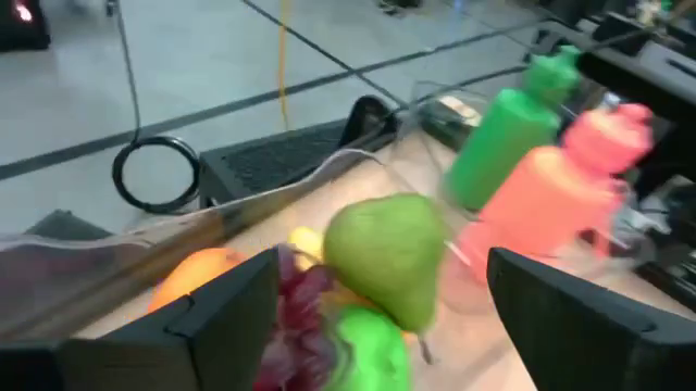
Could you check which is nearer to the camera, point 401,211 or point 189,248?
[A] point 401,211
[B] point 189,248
A
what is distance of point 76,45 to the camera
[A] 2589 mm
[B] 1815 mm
B
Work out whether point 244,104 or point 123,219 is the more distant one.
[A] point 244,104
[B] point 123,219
A
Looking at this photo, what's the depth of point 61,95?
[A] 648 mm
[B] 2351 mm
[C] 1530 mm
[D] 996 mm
C
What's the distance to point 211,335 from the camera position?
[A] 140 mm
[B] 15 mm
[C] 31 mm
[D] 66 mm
D
